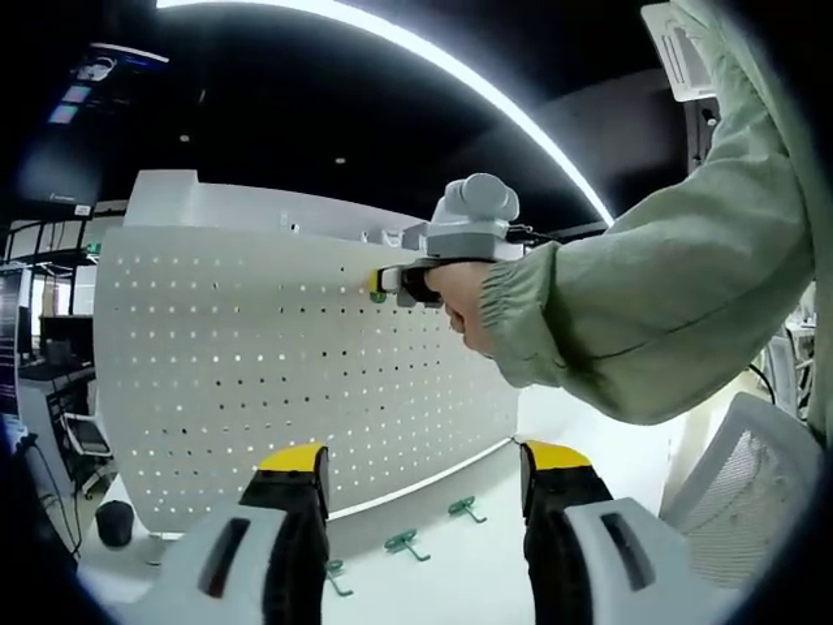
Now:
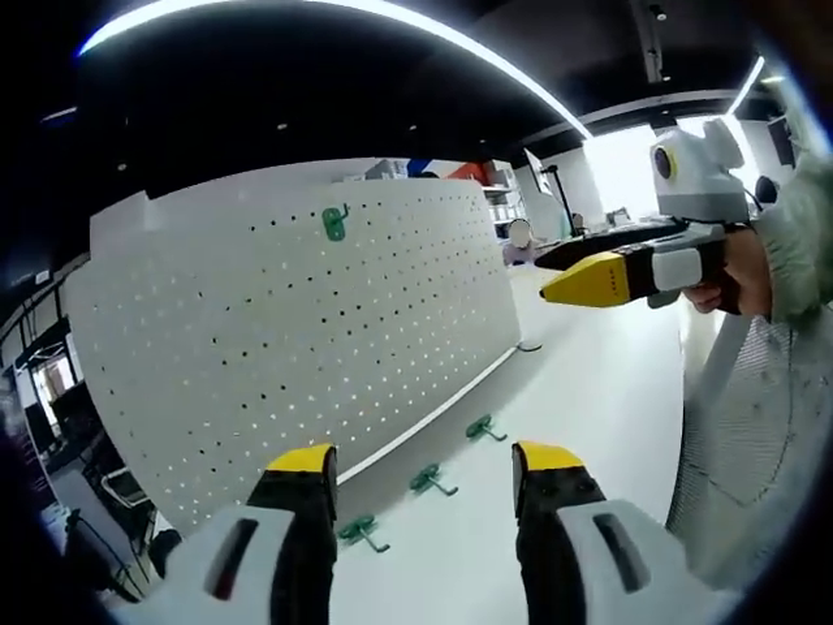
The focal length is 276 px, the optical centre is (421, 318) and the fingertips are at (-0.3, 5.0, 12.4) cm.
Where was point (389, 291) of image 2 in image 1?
[397, 346]
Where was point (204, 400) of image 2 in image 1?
[200, 405]
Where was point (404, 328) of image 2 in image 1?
[404, 388]
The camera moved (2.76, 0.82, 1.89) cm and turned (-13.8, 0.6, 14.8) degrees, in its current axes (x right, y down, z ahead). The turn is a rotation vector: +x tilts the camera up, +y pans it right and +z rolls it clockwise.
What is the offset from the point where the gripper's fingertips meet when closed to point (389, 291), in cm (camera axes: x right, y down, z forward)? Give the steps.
Match in image 1: (397, 346)
Lens distortion: small
Without the rotation = (397, 346) rotated by (13.8, -0.6, -14.8) degrees = (393, 286)
Parallax in y = 286 − 291 = -5 px, too small to triangulate
Depth by eye ≈ 37.2 cm
Right of the camera = (x − centre x) × depth ÷ focal length = (389 − 421) × 37.2 ÷ 276 = -4.3 cm
Down from the camera = (y − centre y) × depth ÷ focal length = (291 − 318) × 37.2 ÷ 276 = -3.6 cm
Offset = (right, down, depth) − fingertips = (-4.3, -3.6, 37.2) − (-0.3, 5.0, 12.4) = (-4.0, -8.6, 24.8) cm
Between the fingers? no
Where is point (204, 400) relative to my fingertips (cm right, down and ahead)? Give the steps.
Match in image 1: (200, 405)
Lens distortion: too large to triangulate
Depth by eye ≈ 21.4 cm
Right of the camera ≈ -22.8 cm
Down from the camera ≈ 8.6 cm
Offset = (right, down, depth) − fingertips = (-22.8, 8.6, 21.4) − (-0.3, 5.0, 12.4) = (-22.5, 3.6, 9.0) cm
Between the fingers? no
